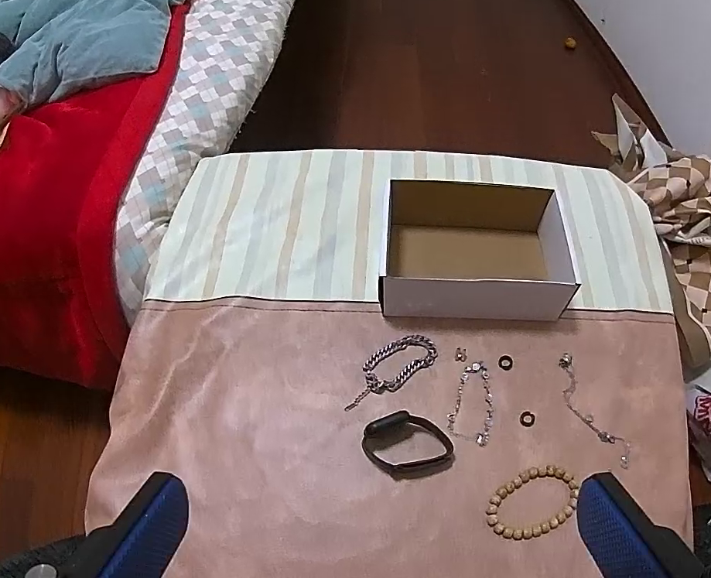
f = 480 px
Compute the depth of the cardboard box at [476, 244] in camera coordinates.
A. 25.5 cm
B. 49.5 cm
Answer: B
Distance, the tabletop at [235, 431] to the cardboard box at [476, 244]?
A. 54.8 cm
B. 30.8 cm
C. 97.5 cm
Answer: B
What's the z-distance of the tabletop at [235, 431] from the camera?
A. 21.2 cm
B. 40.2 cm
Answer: B
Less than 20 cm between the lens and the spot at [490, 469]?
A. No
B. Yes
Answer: A
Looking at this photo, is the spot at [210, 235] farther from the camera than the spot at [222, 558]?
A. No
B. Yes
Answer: B
